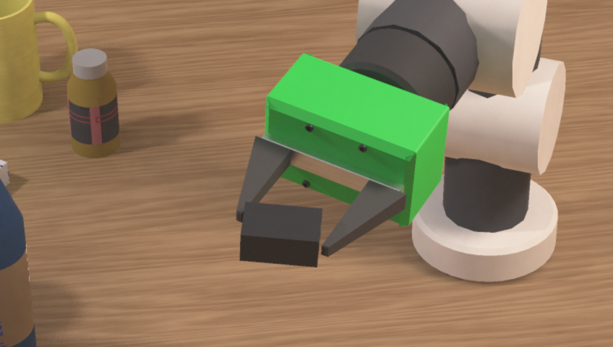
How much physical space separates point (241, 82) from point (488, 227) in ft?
1.148

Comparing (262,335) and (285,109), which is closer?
(285,109)

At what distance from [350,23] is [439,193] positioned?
335mm

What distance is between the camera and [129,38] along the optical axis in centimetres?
199.9

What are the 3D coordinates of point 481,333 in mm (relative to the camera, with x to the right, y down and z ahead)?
(139, 127, 1644)

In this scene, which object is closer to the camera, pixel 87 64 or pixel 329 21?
pixel 87 64

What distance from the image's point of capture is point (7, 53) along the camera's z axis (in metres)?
1.842

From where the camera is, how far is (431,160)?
1188 millimetres

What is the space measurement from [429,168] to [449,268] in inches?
20.17

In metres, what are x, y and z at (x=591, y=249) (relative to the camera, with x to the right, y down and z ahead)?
(0.239, 0.064, 1.730)

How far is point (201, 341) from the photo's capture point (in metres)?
1.637

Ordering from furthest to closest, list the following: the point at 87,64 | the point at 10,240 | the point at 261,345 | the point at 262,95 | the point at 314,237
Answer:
the point at 262,95 → the point at 87,64 → the point at 261,345 → the point at 10,240 → the point at 314,237

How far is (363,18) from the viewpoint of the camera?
126.8 centimetres

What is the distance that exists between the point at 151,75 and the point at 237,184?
0.194 m

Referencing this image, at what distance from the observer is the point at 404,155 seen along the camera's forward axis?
3.796ft

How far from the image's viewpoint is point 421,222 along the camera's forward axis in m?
1.706

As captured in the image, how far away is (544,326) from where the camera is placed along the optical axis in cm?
165.1

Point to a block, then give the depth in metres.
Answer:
[280, 234], 1.130 metres
